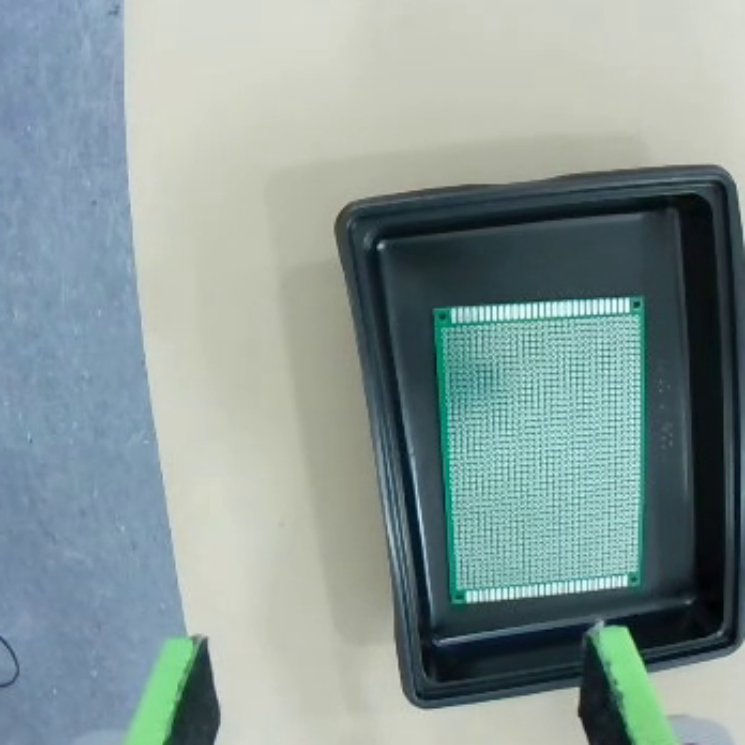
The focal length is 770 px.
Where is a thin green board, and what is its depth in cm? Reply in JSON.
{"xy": [538, 377], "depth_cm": 28.4}
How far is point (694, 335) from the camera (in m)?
0.275
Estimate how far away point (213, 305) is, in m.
0.278
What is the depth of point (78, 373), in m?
1.141
